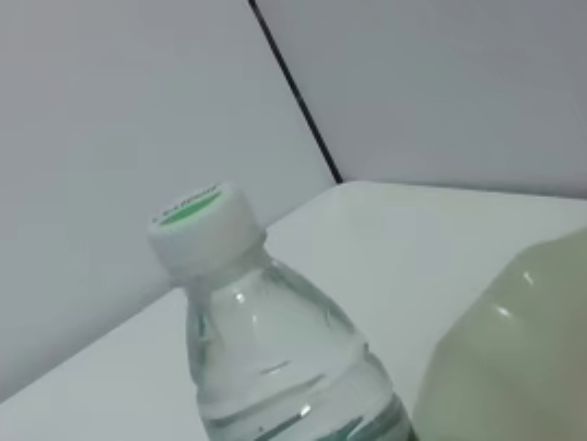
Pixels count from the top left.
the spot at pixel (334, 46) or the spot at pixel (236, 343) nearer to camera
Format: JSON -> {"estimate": "spot at pixel (236, 343)"}
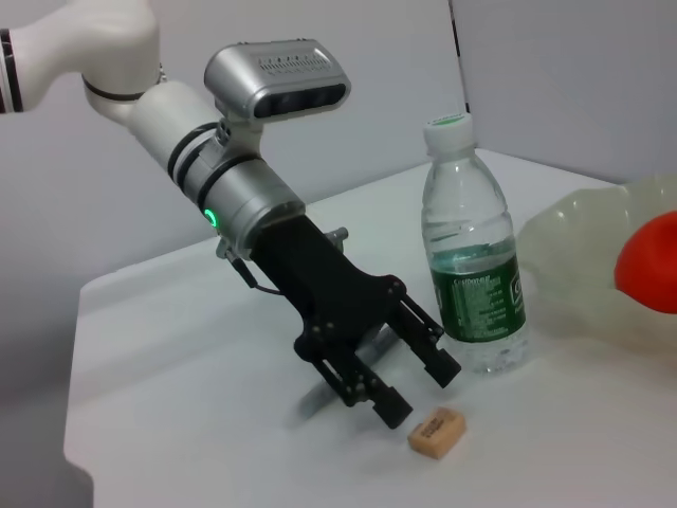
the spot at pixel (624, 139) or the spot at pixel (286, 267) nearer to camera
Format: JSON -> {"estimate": "spot at pixel (286, 267)"}
